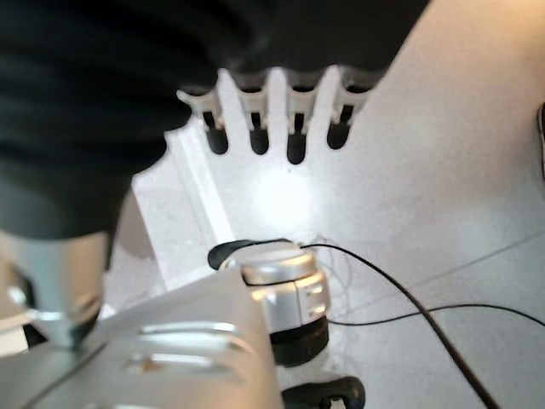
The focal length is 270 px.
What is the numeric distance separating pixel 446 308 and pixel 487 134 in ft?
1.294

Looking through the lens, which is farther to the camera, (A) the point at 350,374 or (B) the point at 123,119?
(A) the point at 350,374

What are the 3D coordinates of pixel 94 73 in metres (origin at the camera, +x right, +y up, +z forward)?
(-0.039, 0.033, 0.063)

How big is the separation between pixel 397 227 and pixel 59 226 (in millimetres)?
641

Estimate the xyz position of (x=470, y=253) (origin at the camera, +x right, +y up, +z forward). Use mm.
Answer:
(458, -78, 586)

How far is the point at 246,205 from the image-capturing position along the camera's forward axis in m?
0.636

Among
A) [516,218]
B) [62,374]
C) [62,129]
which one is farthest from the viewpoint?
[516,218]

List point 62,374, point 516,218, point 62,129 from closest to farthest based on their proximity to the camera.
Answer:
point 62,129 → point 62,374 → point 516,218

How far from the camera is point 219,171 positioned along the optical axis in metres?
0.648

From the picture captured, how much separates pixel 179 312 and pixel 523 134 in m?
0.795

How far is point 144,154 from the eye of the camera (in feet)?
0.274

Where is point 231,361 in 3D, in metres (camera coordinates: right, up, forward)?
(-0.015, -0.075, 0.141)

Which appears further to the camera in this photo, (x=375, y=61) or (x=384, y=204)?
(x=384, y=204)

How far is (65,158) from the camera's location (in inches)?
2.80

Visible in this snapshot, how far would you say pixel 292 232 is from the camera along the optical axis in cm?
62.6

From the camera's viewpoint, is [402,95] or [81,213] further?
[402,95]

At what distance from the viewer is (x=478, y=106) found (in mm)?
603

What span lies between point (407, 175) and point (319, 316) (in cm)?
48.7

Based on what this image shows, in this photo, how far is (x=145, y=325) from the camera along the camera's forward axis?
0.483 ft

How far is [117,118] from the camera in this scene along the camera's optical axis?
0.230ft

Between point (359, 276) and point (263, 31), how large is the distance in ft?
1.985

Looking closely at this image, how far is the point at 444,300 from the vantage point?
0.585 meters

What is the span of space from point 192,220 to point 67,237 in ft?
1.871
